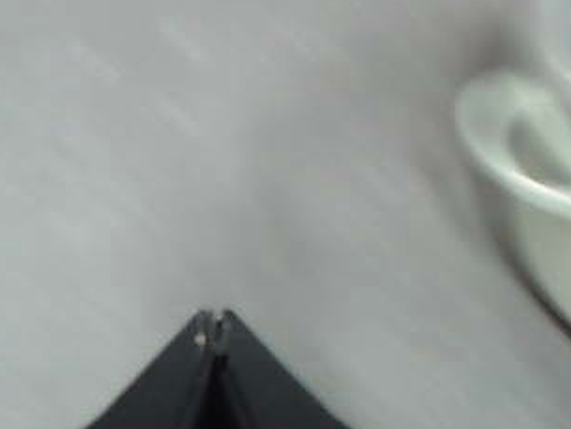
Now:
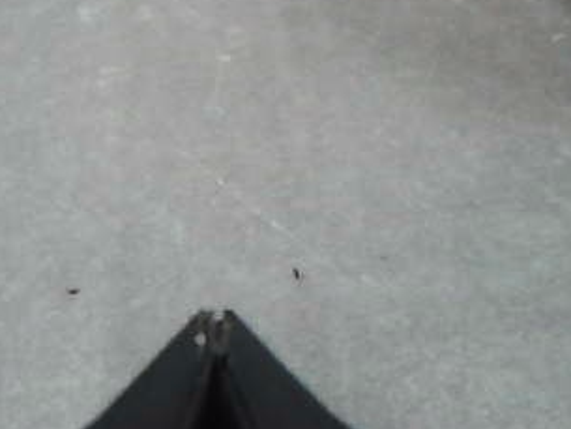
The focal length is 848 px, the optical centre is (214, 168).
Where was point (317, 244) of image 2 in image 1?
out of view
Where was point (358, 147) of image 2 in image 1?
hidden
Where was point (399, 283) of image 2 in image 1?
out of view
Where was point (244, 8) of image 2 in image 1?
[179, 213]
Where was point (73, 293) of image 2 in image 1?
out of view
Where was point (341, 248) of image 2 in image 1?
out of view
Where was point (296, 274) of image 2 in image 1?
out of view
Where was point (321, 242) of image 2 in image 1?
out of view
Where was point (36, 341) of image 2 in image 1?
out of view
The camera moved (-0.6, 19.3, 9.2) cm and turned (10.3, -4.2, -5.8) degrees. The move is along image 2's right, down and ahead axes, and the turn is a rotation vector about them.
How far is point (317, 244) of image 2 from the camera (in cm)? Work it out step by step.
Same point in image 1: out of view, so can't triangulate
Estimated depth ~ 27.4 cm
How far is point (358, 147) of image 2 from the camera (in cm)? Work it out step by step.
Same point in image 1: hidden, so can't triangulate
Estimated depth ~ 31.2 cm
